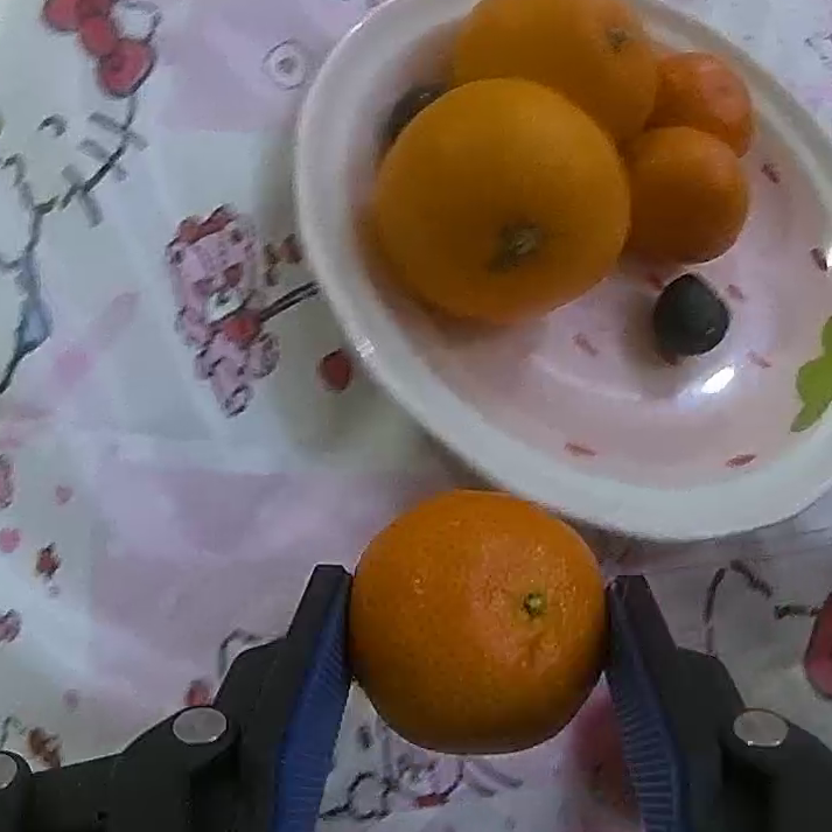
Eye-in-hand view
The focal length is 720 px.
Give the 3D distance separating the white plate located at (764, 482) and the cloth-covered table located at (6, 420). I get 0.190 m.
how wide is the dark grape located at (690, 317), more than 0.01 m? yes
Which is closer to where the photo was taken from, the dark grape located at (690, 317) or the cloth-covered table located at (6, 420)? The cloth-covered table is nearer.
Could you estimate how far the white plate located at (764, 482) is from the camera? 0.183 m from the camera.
